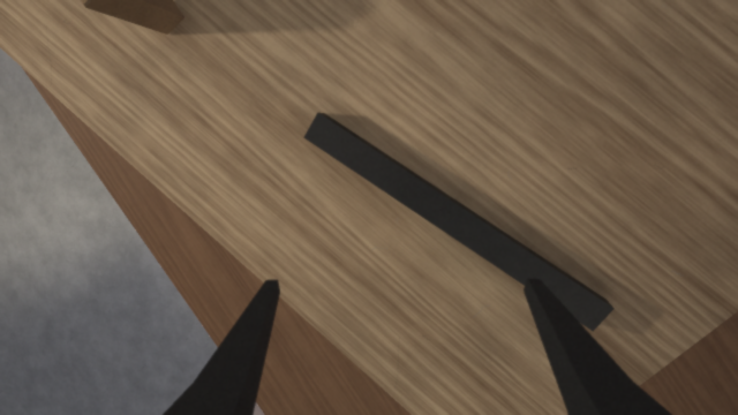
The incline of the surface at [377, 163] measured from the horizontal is 0°.
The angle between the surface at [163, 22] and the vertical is 0°.
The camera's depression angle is 74°.
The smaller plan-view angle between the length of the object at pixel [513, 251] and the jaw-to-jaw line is 33°.
